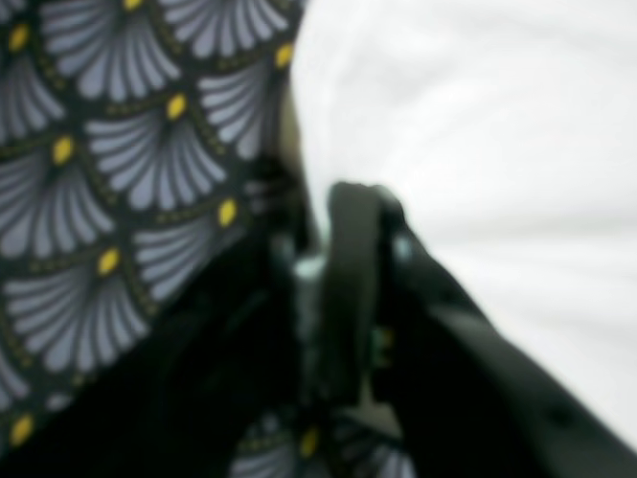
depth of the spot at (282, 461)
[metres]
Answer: That's 0.112 metres.
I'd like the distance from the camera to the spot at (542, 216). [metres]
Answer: Estimated at 0.119 metres.
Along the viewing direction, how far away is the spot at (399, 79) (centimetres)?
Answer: Looks like 12.3 centimetres.
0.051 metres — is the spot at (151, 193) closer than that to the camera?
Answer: no
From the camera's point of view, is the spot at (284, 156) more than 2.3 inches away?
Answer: yes
